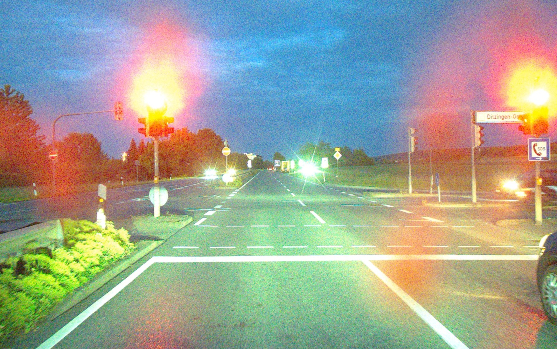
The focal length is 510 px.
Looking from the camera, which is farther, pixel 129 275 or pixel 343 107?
pixel 343 107

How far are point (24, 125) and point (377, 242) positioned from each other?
37834 mm

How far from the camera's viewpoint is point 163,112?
579 inches

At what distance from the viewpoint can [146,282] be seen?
6.91 meters

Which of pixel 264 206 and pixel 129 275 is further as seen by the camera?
pixel 264 206

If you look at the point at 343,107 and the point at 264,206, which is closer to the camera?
the point at 264,206

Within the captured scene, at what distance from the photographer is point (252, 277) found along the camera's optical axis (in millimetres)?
7257

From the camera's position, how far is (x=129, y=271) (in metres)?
7.64

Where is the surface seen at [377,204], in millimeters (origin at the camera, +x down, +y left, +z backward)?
(1233, -4215, -21990)

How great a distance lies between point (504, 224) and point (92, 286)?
1183 cm

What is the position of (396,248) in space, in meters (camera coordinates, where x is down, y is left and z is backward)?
(1.36, -2.28, -9.93)

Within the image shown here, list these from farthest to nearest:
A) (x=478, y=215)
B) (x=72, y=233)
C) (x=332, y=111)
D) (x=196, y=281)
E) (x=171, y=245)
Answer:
(x=332, y=111) > (x=478, y=215) > (x=171, y=245) > (x=72, y=233) > (x=196, y=281)

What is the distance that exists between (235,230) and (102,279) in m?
6.21

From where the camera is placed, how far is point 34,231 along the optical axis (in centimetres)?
634

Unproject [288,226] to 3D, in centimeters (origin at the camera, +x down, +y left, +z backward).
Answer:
(131, -28, -1355)

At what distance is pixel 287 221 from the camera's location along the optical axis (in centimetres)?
1482

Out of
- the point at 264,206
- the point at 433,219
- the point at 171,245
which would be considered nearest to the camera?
the point at 171,245

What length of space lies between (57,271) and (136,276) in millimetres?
1448

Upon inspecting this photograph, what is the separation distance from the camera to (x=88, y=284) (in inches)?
249

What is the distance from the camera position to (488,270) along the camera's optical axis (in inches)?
307

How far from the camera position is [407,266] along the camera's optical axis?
796 centimetres

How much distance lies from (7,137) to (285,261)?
3482 centimetres

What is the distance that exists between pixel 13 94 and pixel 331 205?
107 ft
